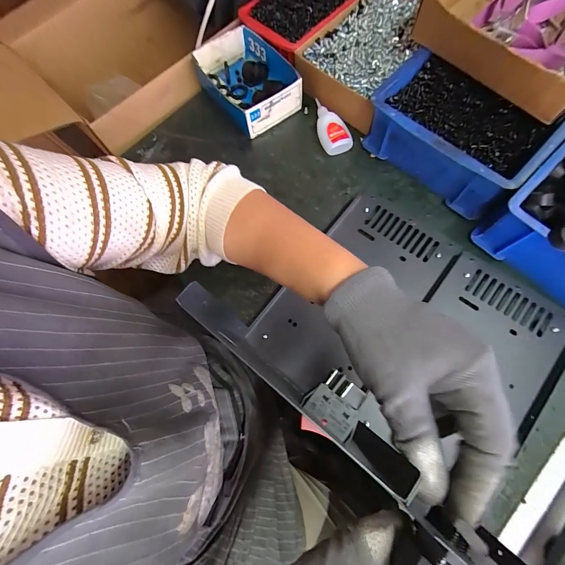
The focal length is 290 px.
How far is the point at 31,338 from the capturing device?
0.177m

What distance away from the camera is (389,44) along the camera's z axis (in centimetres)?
43.3

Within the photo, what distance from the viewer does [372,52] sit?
432 millimetres

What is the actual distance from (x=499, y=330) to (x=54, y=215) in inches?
17.56

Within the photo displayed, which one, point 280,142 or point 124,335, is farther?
point 280,142

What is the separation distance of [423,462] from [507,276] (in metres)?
0.315

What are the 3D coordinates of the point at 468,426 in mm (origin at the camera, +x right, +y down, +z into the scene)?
(94, 73, 145)

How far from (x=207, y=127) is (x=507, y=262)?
482 mm

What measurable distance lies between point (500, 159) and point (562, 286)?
0.174 meters

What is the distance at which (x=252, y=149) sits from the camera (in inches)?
18.02

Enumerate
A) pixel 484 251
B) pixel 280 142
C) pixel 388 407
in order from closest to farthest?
pixel 388 407
pixel 484 251
pixel 280 142

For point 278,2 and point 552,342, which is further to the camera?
point 278,2

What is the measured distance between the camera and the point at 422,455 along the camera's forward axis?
0.146 metres

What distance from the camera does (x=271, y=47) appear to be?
444 millimetres

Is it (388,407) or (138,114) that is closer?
(388,407)

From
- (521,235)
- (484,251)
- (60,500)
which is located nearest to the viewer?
(60,500)

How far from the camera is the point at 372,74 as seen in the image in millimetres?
413

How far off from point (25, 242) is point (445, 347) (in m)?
0.255

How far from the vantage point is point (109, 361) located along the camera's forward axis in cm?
22.0

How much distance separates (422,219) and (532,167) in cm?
12.2

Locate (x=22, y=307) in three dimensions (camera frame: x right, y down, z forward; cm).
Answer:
(-15.5, 1.5, 17.2)

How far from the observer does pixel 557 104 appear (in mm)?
314

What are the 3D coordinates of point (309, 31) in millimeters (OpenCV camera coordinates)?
(39, -372, 426)
